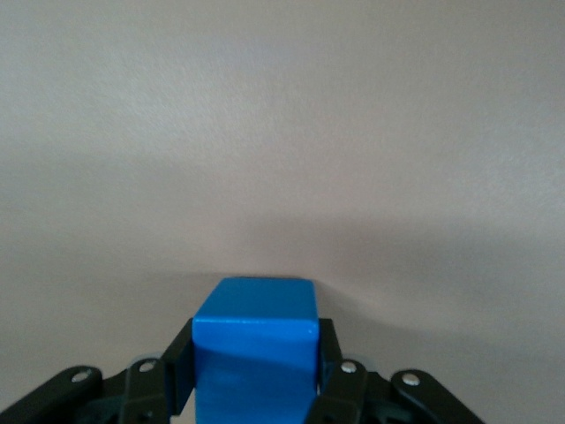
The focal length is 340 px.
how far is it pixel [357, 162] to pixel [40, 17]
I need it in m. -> 0.183
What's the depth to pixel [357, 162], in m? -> 0.175
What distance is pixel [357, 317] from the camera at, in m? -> 0.184
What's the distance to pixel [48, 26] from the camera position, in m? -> 0.178
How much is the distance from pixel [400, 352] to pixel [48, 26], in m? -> 0.256
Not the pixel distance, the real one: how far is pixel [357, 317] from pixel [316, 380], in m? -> 0.057
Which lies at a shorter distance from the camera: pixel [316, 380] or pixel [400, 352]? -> pixel [316, 380]
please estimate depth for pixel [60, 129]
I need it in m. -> 0.185
